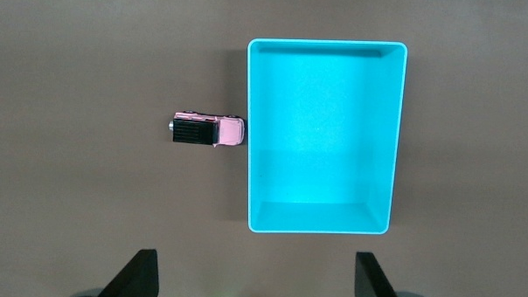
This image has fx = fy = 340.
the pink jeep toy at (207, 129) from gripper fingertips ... 44.6cm
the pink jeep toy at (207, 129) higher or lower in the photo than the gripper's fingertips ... higher
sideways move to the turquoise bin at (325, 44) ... 8.2cm to the right
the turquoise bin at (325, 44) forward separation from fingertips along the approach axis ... 37.7cm
